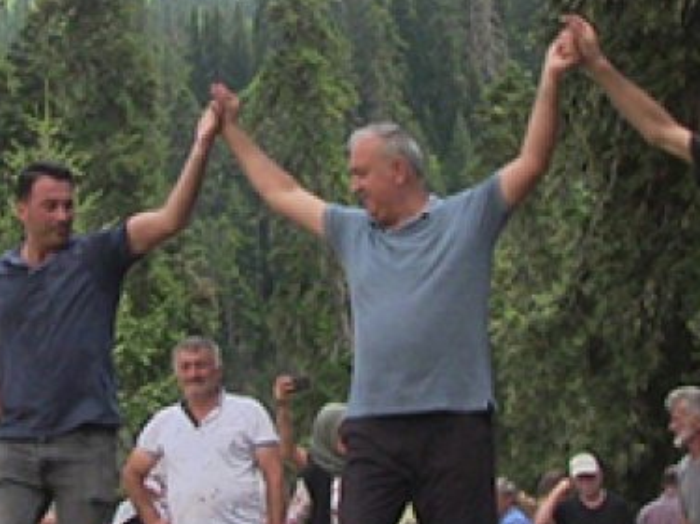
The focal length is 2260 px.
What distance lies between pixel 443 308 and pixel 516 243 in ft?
163

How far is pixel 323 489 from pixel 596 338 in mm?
19341

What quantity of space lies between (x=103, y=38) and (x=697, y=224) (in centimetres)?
4946

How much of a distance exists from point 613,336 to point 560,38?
901 inches

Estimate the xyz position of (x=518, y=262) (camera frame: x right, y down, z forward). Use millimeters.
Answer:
(4541, 5, 61419)

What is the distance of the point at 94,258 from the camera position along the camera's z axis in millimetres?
8731

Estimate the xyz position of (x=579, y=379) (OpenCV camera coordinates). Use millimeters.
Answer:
(3213, 1650, 31776)

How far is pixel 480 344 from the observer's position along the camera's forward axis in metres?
7.56

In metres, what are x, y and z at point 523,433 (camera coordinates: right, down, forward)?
(3.58, 3.55, 46.81)

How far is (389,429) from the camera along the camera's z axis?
755cm

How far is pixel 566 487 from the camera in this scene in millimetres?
16667

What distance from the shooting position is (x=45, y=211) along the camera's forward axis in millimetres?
8770

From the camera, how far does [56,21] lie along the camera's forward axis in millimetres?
75976

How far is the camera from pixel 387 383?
7.56 metres

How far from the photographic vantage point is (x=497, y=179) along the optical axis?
7537 mm

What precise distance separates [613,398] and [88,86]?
46936 mm

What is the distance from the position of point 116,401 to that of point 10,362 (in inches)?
17.7

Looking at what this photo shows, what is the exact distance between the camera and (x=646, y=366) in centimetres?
2939
